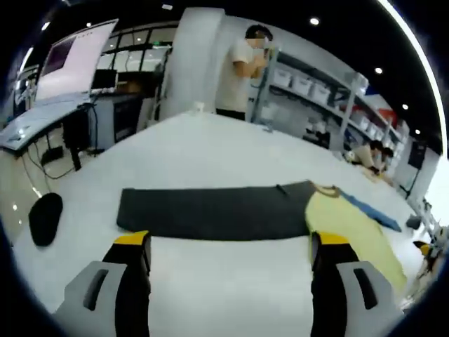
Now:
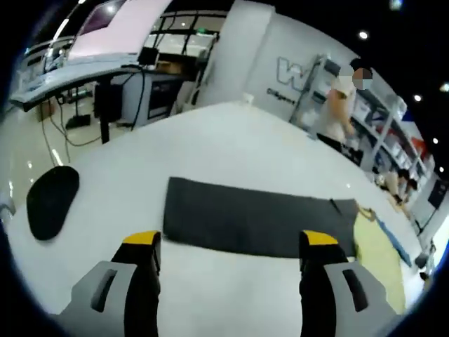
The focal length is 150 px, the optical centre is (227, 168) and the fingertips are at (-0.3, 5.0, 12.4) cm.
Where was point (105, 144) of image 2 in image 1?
[78, 171]
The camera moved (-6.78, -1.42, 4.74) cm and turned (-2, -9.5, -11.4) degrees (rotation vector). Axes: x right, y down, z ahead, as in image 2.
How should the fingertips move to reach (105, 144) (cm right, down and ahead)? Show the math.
Same point in image 1: (78, 171)
Lens distortion: too large to triangulate
Estimated depth ~ 19.4 cm
Right of the camera ~ -21.4 cm
Down from the camera ~ -4.2 cm
Offset = (right, down, depth) - fingertips = (-21.4, -4.2, 19.4) - (-0.3, 5.0, 12.4) = (-21.1, -9.2, 7.0) cm
Between the fingers? no
